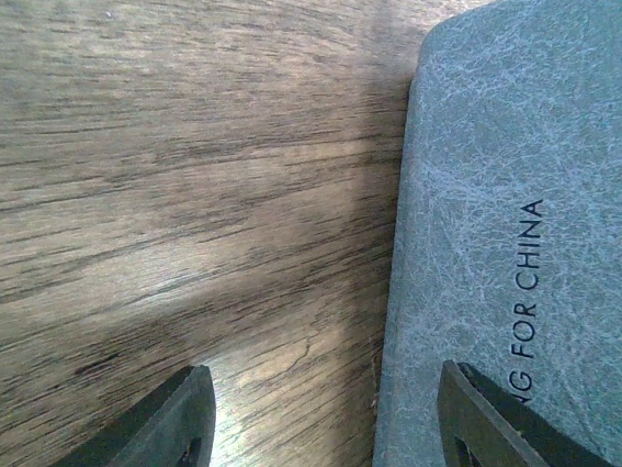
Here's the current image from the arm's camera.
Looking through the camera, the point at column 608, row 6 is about 8 centimetres away.
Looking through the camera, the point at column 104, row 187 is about 8 centimetres away.
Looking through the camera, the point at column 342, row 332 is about 13 centimetres away.
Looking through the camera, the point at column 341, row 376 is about 13 centimetres away.
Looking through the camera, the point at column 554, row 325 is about 8 centimetres away.
